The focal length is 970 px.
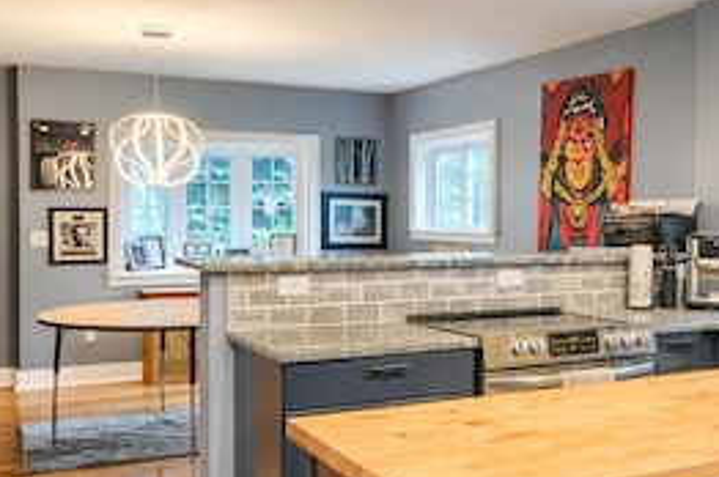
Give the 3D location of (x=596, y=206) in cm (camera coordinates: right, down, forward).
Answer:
(146, -20, 583)

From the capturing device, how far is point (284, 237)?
836cm

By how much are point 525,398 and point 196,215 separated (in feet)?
21.6

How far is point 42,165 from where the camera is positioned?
25.9ft

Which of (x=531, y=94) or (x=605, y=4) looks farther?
(x=531, y=94)

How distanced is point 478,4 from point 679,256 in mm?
1743

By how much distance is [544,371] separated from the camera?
3.43 m

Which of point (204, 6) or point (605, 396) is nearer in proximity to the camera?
point (605, 396)

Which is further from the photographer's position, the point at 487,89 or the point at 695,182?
the point at 487,89

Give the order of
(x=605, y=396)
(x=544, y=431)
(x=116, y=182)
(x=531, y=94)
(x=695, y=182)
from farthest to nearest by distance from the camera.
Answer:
(x=116, y=182), (x=531, y=94), (x=695, y=182), (x=605, y=396), (x=544, y=431)

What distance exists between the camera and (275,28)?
238 inches

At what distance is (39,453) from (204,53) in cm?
290

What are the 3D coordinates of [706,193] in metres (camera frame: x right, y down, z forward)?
(1.74, -0.23, 4.70)

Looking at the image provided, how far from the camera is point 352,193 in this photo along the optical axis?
875 centimetres

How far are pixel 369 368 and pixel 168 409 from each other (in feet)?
12.7

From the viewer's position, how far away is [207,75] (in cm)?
807

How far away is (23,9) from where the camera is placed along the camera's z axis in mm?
5753

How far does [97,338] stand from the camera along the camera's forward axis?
314 inches

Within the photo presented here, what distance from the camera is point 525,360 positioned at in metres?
3.40

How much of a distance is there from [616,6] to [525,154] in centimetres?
173

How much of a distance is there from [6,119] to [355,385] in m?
5.60

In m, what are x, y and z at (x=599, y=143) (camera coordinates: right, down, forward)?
(1.47, -0.58, 5.81)

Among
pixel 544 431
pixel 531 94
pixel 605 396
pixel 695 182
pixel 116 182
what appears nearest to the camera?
pixel 544 431
